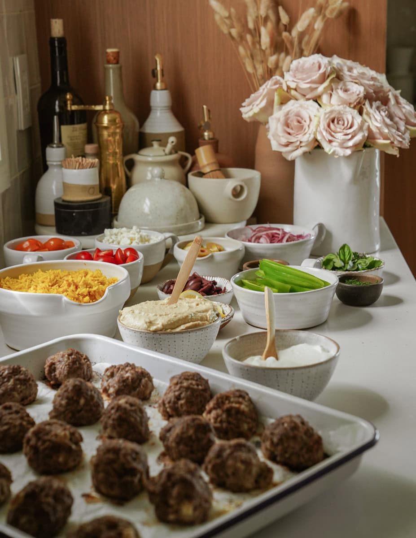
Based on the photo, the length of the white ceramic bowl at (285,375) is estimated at 0.11 m.
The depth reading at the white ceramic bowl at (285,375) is 1.07 m.
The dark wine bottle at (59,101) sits 1.59 m from the camera.
